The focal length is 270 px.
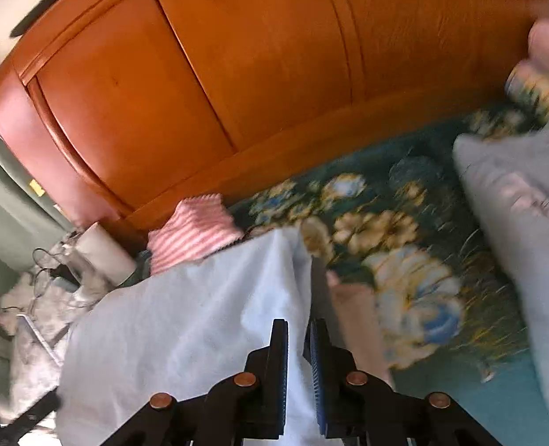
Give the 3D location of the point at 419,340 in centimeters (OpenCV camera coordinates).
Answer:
(20.7, 16.5, 32.1)

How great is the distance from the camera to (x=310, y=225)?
20.02 inches

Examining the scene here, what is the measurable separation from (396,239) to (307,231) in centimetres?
16.3

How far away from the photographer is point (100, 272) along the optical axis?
54.8 centimetres

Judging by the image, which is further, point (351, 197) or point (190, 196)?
point (190, 196)

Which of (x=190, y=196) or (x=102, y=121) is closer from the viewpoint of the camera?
(x=102, y=121)

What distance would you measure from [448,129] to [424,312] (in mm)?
448

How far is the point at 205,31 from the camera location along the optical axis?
0.353 m

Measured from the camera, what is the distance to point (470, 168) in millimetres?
394

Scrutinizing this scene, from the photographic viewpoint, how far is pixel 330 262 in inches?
17.62

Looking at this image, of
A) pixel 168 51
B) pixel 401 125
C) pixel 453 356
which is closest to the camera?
pixel 453 356

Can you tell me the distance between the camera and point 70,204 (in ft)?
1.633

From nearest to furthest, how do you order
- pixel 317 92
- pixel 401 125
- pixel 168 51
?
pixel 168 51 < pixel 317 92 < pixel 401 125

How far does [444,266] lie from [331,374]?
388 millimetres

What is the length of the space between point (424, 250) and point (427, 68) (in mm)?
411

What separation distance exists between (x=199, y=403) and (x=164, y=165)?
52.7 centimetres

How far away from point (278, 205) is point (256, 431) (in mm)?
521

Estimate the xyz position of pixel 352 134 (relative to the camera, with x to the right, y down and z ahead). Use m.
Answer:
(0.169, -0.200, 0.562)

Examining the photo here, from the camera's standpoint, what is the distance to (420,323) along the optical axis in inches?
13.15

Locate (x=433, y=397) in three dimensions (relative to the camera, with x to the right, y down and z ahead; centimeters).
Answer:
(4.4, 4.8, 5.3)

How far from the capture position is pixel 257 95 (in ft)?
1.518

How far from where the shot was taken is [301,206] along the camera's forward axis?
544 millimetres
